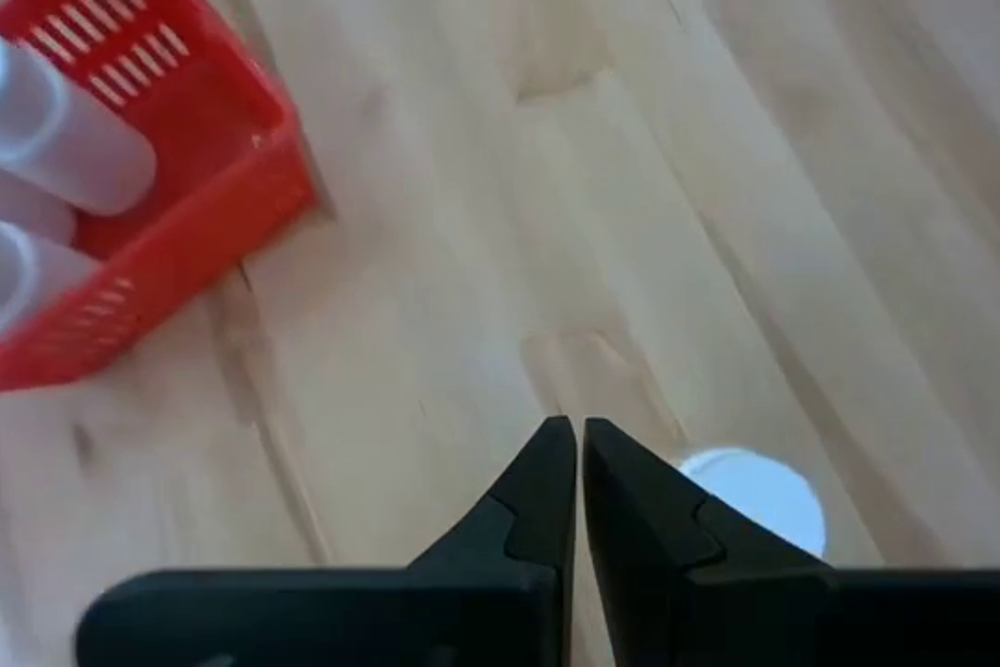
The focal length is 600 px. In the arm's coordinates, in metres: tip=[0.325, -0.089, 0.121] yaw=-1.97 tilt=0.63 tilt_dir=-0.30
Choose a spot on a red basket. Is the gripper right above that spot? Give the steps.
Red basket: at (150, 52)
Going straight down, the gripper lands at: (577, 478)
Gap right in the picture: about -0.171 m
Gap up in the picture: about 0.170 m
Picture right, in the arm's axes = (cos(yaw), sin(yaw)) = (cos(-1.97), sin(-1.97)) = (-0.389, -0.921)
Picture up, in the arm's axes = (-sin(yaw), cos(yaw)) = (0.921, -0.389)
Move = gap right * picture right + gap up * picture up = -0.171 * (-0.389, -0.921) + 0.170 * (0.921, -0.389) = (0.223, 0.091) m
Goal = tip + move = (0.325, -0.089) + (0.223, 0.091) = (0.548, 0.002) m
Distance to move = sqrt(0.223^2 + 0.091^2) = 0.241 m
Lined up (within 0.02 m)? 0.241 >= 0.02, so no
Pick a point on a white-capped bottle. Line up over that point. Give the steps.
White-capped bottle: at (2, 271)
Going straight down, the gripper lands at: (577, 478)
Gap right in the picture: about -0.178 m
Gap up in the picture: about 0.060 m
Picture right, in the arm's axes = (cos(yaw), sin(yaw)) = (cos(-1.97), sin(-1.97)) = (-0.389, -0.921)
Picture up, in the arm's axes = (-sin(yaw), cos(yaw)) = (0.921, -0.389)
Move = gap right * picture right + gap up * picture up = -0.178 * (-0.389, -0.921) + 0.060 * (0.921, -0.389) = (0.125, 0.141) m
Goal = tip + move = (0.325, -0.089) + (0.125, 0.141) = (0.450, 0.052) m
Distance to move = sqrt(0.125^2 + 0.141^2) = 0.188 m
Lined up already (within 0.02 m)? 0.188 >= 0.02, so no
